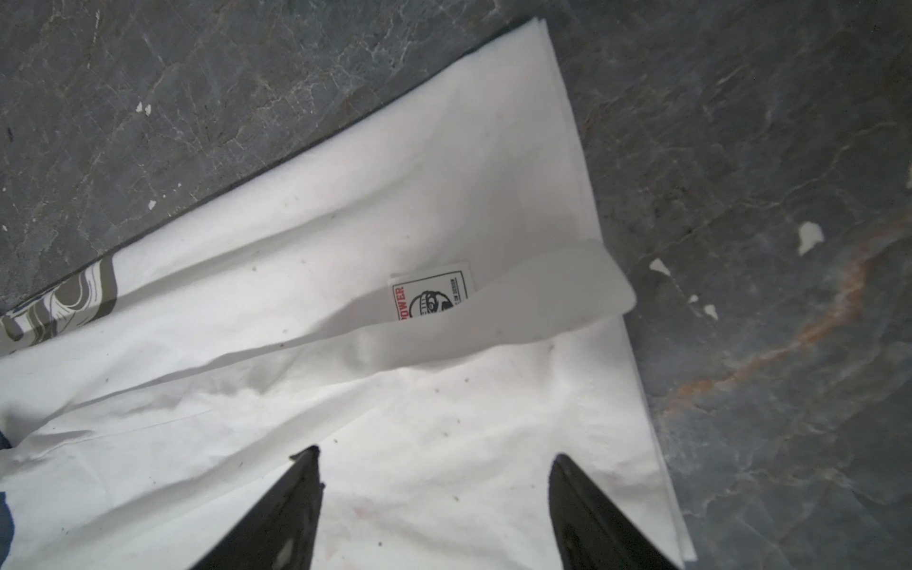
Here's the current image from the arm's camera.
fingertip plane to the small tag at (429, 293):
72 millimeters.
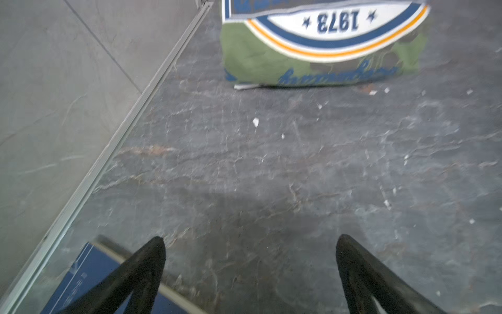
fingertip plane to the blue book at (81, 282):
19 millimeters.
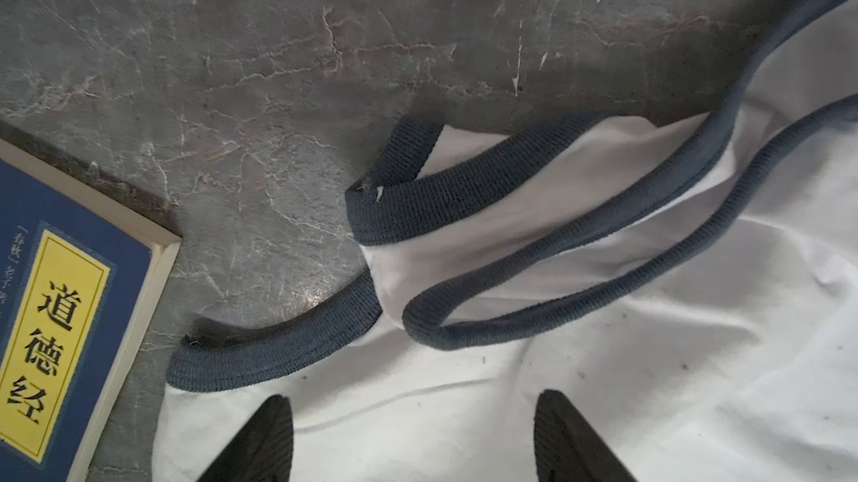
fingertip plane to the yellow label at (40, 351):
64 millimeters.
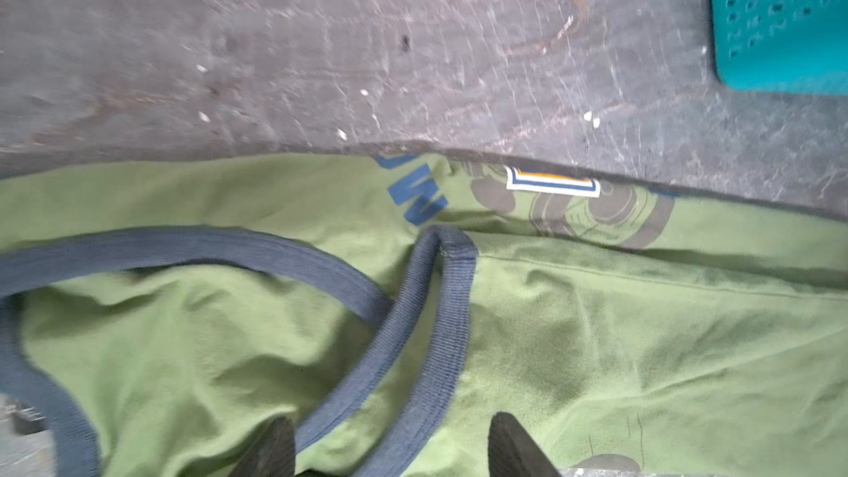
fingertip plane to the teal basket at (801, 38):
167 millimeters.
